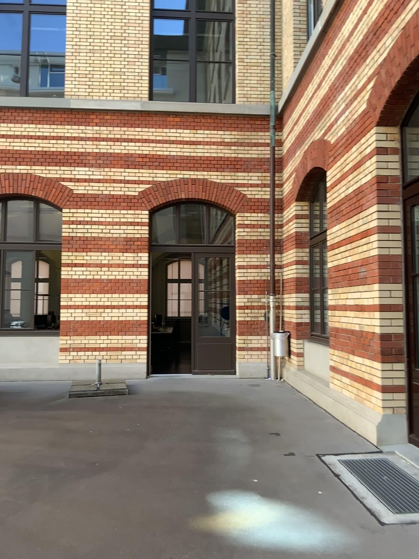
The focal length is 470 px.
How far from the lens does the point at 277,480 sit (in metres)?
3.60

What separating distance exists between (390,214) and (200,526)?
3.32 metres

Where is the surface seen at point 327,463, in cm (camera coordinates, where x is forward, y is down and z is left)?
(395, 157, -99)

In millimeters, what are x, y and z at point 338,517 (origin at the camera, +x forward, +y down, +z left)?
(2969, 1527, -815)

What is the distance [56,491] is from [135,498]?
61 centimetres

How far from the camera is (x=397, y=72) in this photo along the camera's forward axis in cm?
421

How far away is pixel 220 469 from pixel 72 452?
4.68 feet

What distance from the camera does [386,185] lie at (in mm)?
4656

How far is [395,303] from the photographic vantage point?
14.8ft

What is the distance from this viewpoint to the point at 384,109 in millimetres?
4613

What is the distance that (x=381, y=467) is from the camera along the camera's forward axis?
12.6 feet

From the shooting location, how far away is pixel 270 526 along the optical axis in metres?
2.87

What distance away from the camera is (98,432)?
490cm

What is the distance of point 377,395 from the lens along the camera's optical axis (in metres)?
4.75

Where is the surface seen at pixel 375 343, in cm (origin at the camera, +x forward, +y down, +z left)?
(478, 67, -170)
